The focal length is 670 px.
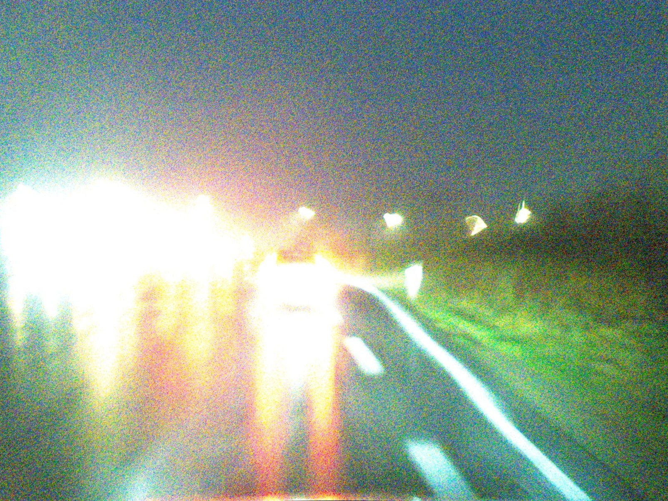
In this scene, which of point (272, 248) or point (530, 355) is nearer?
point (530, 355)

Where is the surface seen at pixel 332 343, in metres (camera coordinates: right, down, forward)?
(-0.03, 2.06, 15.62)

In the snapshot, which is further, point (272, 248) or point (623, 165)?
point (272, 248)

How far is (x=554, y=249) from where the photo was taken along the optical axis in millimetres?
21385

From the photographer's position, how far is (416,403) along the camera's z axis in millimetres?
6706

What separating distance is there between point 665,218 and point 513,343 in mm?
6646

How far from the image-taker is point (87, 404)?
6.43 metres

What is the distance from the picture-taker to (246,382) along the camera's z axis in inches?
293

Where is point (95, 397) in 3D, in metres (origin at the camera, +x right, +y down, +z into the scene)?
(-2.38, 1.40, 6.72)

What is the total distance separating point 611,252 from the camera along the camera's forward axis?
576 inches

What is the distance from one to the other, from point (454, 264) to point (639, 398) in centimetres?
2260

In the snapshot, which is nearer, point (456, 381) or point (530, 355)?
point (456, 381)

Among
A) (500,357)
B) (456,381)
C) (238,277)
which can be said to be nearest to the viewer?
(456,381)

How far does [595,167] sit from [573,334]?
422 cm

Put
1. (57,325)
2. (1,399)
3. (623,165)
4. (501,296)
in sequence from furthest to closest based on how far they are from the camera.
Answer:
(501,296) → (623,165) → (57,325) → (1,399)

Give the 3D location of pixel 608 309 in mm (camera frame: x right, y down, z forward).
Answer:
(6179, 1268, 15171)

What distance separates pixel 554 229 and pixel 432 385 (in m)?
15.4

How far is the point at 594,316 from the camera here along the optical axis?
1456 centimetres

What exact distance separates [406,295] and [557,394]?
14815 millimetres

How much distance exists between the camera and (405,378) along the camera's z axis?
764 cm

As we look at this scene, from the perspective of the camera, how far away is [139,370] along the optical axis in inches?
324

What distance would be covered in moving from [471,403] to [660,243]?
9276mm

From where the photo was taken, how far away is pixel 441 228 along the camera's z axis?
3493 cm
